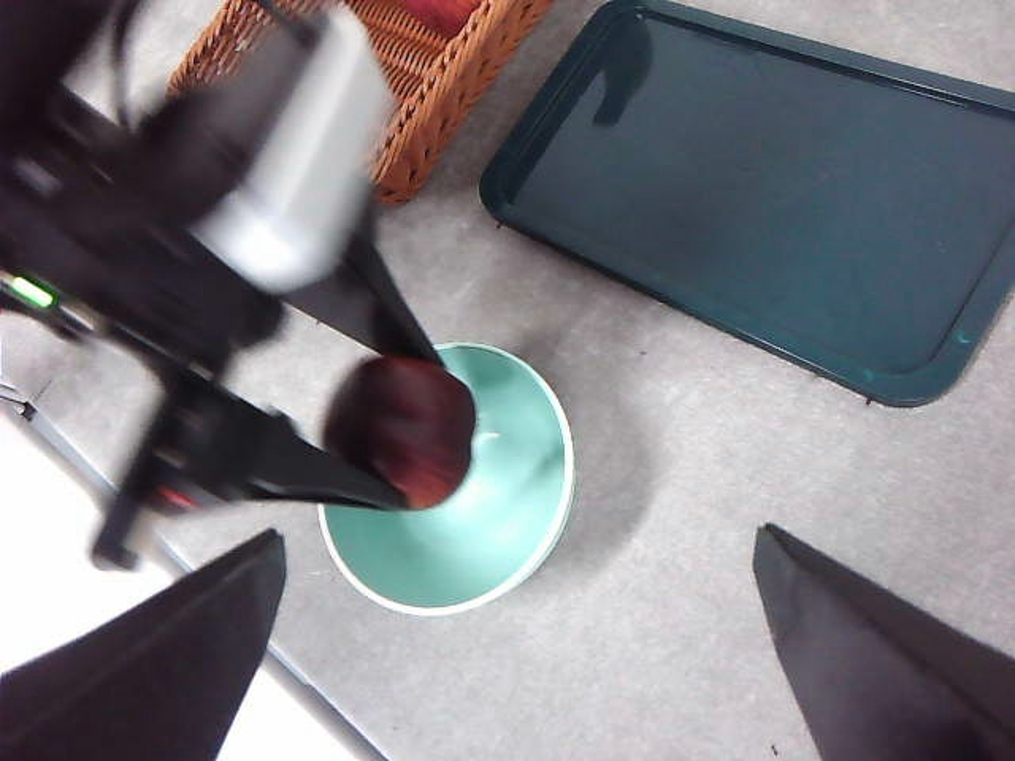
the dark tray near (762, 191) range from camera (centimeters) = 37
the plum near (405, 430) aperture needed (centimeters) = 5
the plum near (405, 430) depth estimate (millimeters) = 238
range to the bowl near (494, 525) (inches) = 14
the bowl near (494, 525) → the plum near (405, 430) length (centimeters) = 13
